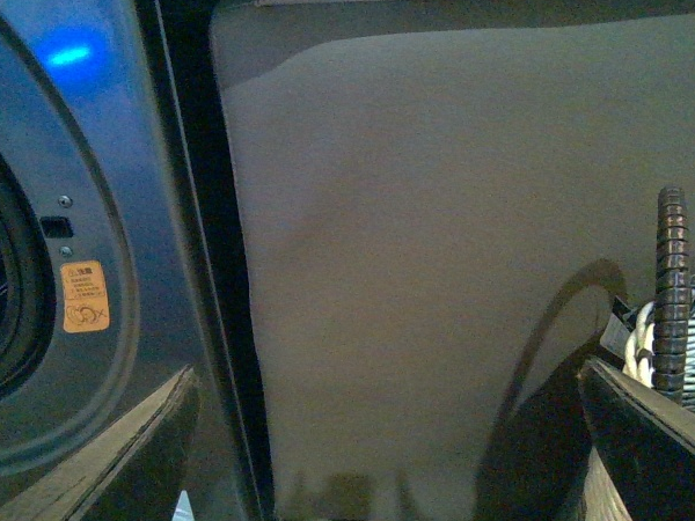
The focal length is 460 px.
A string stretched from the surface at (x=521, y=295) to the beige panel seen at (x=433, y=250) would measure 3.0 inches.
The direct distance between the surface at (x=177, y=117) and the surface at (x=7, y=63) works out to 3.5 inches.
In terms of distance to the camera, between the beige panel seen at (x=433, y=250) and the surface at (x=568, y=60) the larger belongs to the beige panel seen at (x=433, y=250).
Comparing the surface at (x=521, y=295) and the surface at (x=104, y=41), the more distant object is the surface at (x=521, y=295).
